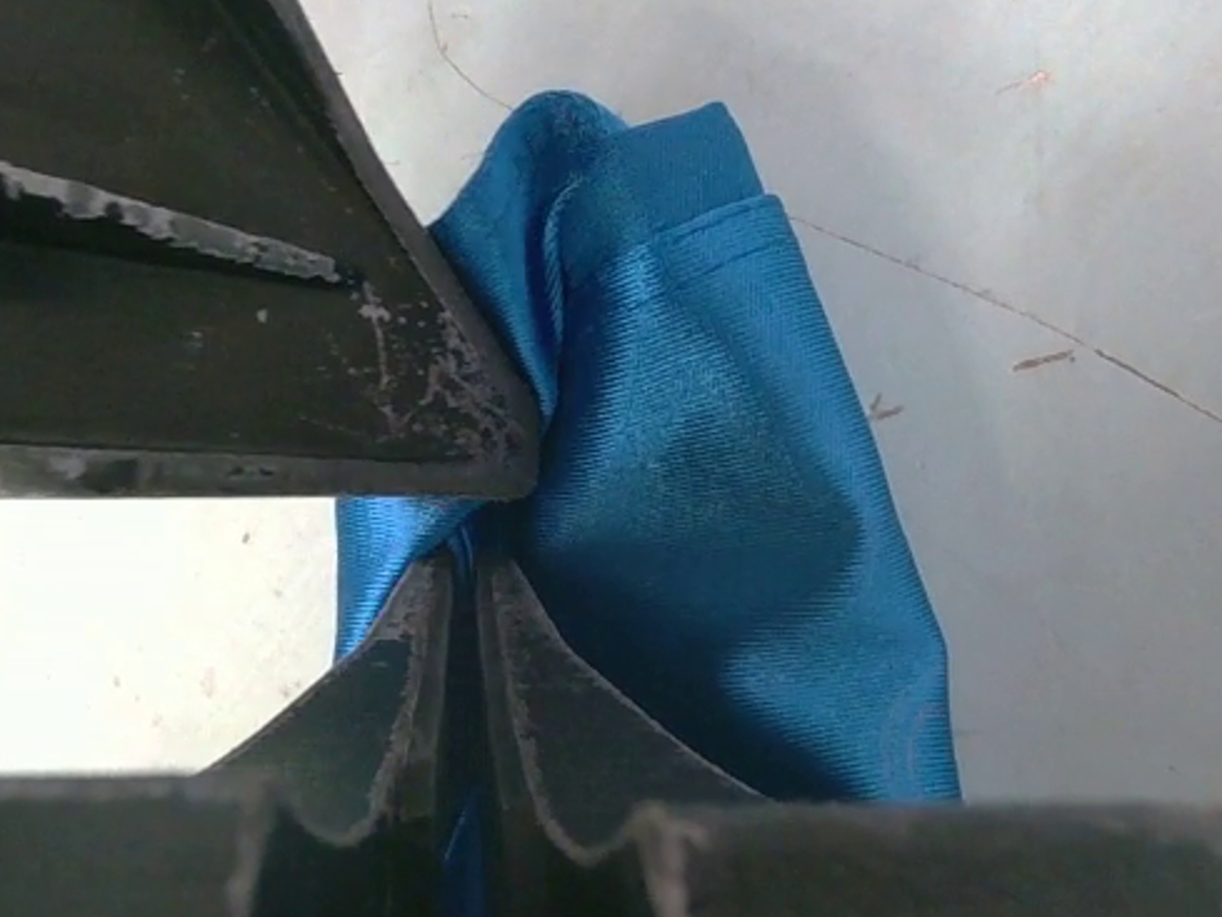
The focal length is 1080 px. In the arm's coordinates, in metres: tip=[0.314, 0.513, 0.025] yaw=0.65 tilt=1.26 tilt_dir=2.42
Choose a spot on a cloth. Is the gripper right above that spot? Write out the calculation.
Cloth: pixel (703, 540)
Going straight down, the gripper lands at: (462, 582)
Offset right in the picture: about 0.037 m
Offset up in the picture: about -0.001 m
Picture right, in the arm's axes = (cos(yaw), sin(yaw)) = (cos(0.65), sin(0.65)) = (0.796, 0.605)
Picture up, in the arm's axes = (-sin(yaw), cos(yaw)) = (-0.605, 0.796)
Move = offset right * picture right + offset up * picture up = 0.037 * (0.796, 0.605) + (-0.001) * (-0.605, 0.796) = (0.030, 0.022) m
New position = tip + move = (0.314, 0.513) + (0.030, 0.022) = (0.344, 0.535) m
Distance to move = sqrt(0.030^2 + 0.022^2) = 0.037 m
Lined up (within 0.02 m)? 0.037 >= 0.02, so no
